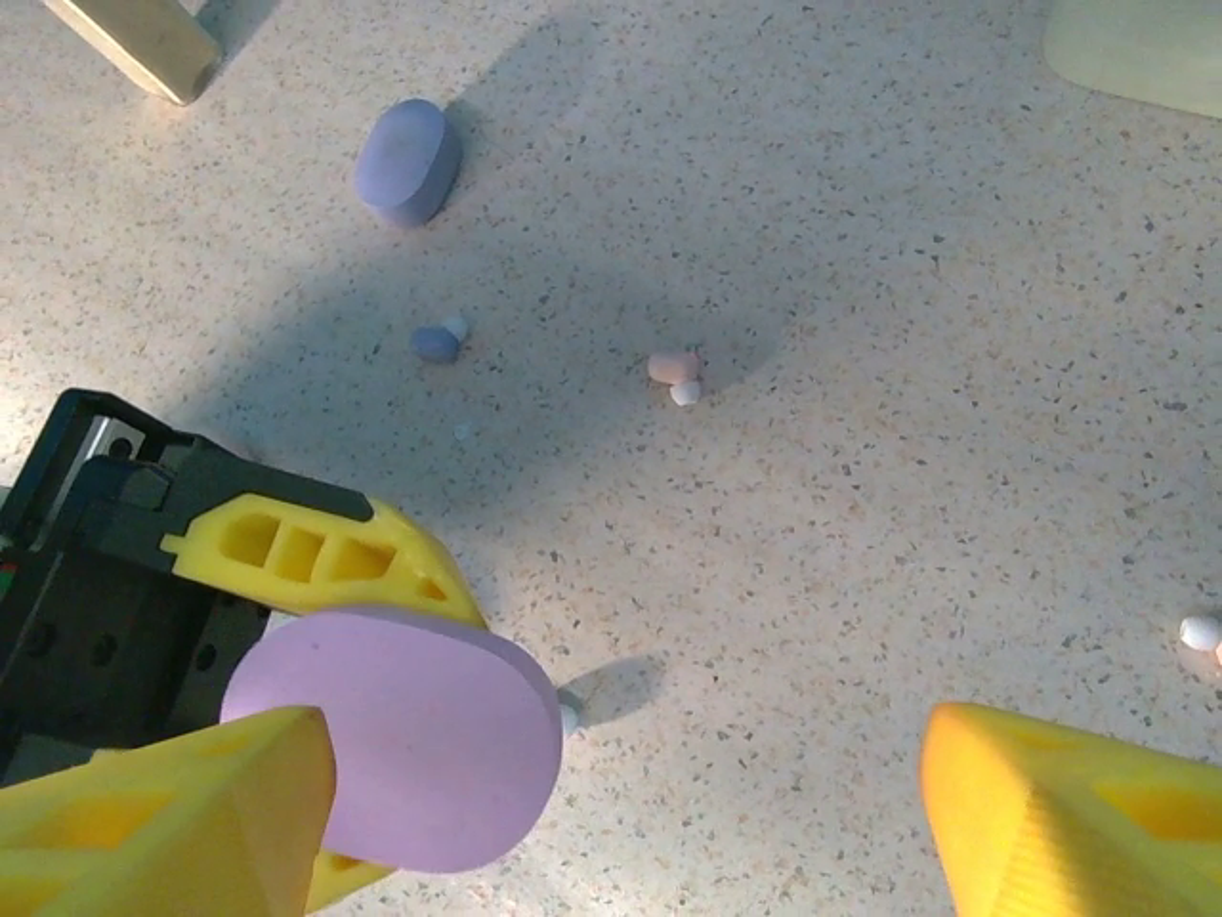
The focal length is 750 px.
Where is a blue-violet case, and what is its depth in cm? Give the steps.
Location: (405, 161)
Edge pixels: (382, 218), (438, 105)
Apparent size = √((438 - 382)² + (218 - 105)²) = 126 px
Actual size ≈ 6.0 cm
Distance = focal length × actual size / apparent size = 750 × 6.0 / 126 = 35.7 cm
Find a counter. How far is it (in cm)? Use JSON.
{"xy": [917, 287], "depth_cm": 30.7}
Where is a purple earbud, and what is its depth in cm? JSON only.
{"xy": [436, 344], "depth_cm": 33.8}
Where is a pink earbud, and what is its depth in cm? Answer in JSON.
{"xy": [669, 365], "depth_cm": 30.9}
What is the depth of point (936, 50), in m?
0.329
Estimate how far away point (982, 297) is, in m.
0.300
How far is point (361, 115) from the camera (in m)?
0.394
